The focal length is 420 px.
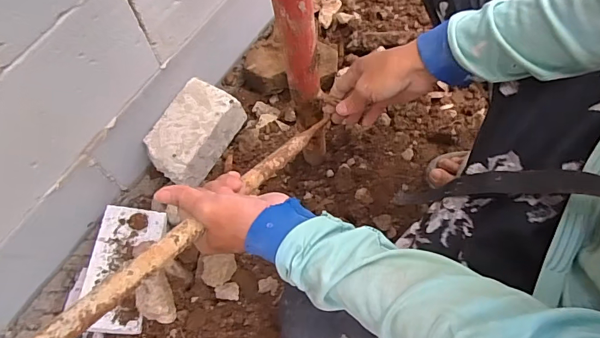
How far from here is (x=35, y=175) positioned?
0.567 meters

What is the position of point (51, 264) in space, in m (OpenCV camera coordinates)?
(-0.423, 0.163, 0.707)

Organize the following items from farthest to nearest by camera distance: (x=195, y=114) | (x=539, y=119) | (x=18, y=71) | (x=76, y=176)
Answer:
(x=195, y=114) → (x=76, y=176) → (x=18, y=71) → (x=539, y=119)

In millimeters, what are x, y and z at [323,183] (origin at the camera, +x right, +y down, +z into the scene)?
(43, 26, 750)

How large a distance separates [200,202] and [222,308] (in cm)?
32.9

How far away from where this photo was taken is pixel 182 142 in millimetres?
737

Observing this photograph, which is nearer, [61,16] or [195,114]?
[61,16]

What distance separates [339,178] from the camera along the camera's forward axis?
0.690 m

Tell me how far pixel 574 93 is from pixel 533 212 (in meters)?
0.129

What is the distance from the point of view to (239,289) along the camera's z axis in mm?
680

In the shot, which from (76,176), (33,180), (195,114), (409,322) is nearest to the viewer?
(409,322)

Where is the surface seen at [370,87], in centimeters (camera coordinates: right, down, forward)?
(8.2, -9.4, 47.9)

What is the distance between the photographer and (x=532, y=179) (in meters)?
0.365

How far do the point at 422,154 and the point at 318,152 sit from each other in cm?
19.1

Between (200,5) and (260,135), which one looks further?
(260,135)

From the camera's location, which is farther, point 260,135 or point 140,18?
point 260,135

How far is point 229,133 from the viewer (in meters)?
0.808

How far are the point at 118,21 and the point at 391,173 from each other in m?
0.480

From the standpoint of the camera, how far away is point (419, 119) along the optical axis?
781mm

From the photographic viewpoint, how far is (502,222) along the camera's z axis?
1.270 ft

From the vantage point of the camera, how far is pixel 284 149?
0.516 meters

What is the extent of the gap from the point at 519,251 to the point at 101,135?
58.7cm

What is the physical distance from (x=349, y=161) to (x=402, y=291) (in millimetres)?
427
